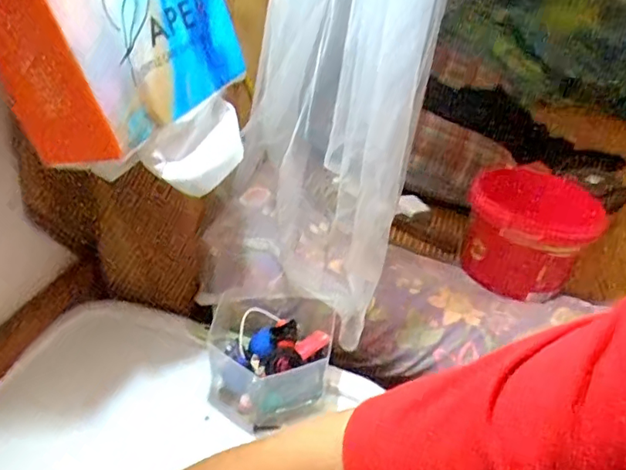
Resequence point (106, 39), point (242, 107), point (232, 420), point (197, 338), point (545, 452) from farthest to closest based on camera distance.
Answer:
point (242, 107), point (197, 338), point (232, 420), point (106, 39), point (545, 452)

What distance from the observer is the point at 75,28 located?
0.34 metres

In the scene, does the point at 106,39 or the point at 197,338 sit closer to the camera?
the point at 106,39

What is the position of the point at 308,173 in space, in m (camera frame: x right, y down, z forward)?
(-0.007, -0.092, 0.818)

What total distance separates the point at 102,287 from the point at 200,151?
0.23 meters

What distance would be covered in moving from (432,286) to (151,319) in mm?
331

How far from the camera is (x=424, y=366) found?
0.59m

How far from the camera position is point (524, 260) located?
704mm

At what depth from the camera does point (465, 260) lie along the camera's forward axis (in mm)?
742

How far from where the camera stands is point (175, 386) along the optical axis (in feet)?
1.80

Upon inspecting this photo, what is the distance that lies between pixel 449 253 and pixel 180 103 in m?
0.50

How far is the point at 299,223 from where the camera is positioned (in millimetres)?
669

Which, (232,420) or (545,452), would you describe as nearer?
(545,452)

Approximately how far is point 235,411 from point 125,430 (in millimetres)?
103

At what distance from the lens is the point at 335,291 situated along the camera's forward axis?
2.010 feet

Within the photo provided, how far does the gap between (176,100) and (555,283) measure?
0.56 meters

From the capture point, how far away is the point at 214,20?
458 millimetres

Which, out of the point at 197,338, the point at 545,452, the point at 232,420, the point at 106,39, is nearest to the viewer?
the point at 545,452

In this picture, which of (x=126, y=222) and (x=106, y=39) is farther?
(x=126, y=222)

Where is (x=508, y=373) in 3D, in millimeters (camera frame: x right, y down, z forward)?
(83, 59, 231)

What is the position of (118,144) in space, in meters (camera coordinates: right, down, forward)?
(-0.135, -0.063, 0.378)

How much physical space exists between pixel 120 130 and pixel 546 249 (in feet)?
1.74

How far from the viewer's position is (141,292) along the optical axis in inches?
23.89
